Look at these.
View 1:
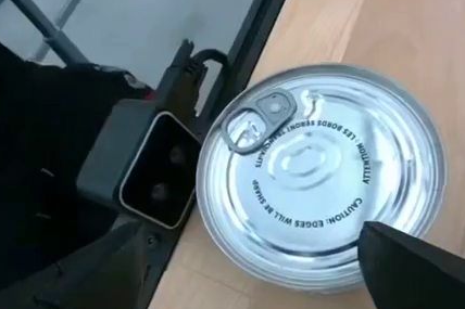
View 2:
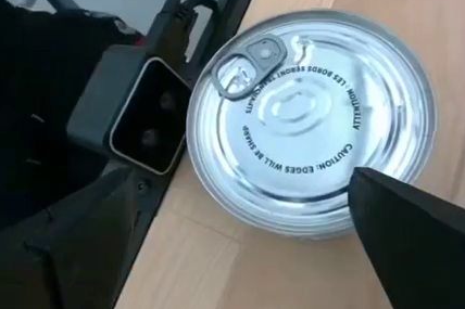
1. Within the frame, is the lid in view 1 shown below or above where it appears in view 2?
below
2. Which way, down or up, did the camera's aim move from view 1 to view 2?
down
